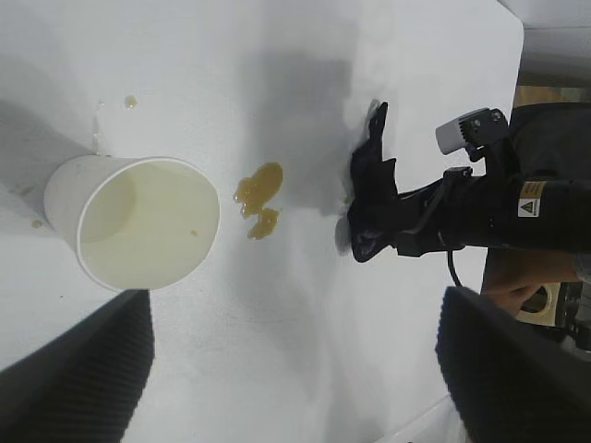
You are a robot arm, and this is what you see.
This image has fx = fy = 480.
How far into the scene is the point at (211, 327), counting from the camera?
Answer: Approximately 36.5 cm.
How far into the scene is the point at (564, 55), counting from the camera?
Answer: Approximately 75.9 cm.
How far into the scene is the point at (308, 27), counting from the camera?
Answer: Approximately 37.6 cm.
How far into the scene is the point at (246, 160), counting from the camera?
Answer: Approximately 35.7 cm.
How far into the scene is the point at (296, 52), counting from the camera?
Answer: Approximately 37.2 cm.
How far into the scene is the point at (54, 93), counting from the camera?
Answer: Approximately 25.2 cm.
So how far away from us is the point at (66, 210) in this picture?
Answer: Approximately 21.5 cm.
